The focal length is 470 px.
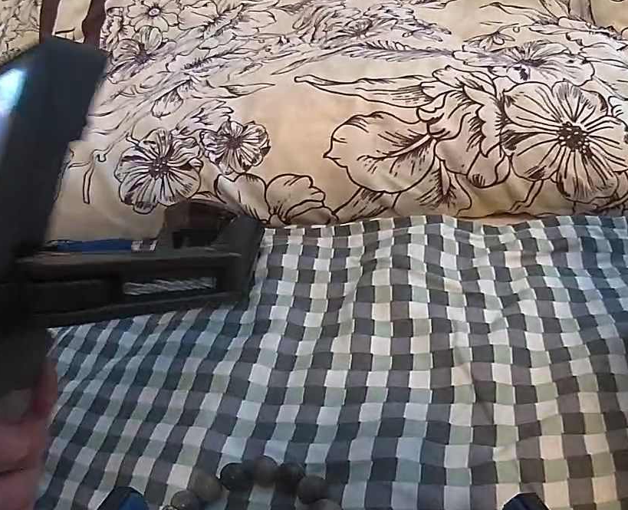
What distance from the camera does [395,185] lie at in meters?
0.289

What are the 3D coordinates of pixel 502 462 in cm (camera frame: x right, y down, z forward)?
(7.0, 7.4, 15.3)

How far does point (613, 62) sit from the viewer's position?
28.2cm

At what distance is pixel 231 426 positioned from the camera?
19.3 centimetres

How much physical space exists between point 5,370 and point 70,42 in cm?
11.2

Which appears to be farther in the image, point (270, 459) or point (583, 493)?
point (270, 459)

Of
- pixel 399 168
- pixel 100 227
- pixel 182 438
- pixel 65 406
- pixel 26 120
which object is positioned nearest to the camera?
pixel 26 120

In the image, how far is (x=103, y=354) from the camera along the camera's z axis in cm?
25.2

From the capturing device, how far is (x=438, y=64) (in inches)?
11.80

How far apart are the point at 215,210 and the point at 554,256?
0.194 metres

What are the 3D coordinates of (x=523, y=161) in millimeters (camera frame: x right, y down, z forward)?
(125, -62, 267)

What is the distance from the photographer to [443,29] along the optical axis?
1.230ft

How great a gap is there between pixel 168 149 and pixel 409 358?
225 millimetres

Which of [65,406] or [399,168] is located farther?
[399,168]

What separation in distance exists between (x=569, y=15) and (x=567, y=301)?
1.059 ft

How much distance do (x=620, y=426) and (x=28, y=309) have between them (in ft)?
0.706

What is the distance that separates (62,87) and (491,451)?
7.86 inches

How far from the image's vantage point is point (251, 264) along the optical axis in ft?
0.891

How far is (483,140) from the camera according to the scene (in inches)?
10.68

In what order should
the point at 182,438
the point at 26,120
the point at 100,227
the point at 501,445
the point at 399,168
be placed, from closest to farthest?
the point at 26,120 → the point at 501,445 → the point at 182,438 → the point at 399,168 → the point at 100,227

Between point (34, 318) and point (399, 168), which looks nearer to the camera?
point (34, 318)

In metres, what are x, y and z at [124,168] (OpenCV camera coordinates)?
(-0.137, -0.069, 0.327)

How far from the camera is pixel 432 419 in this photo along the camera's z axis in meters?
0.176
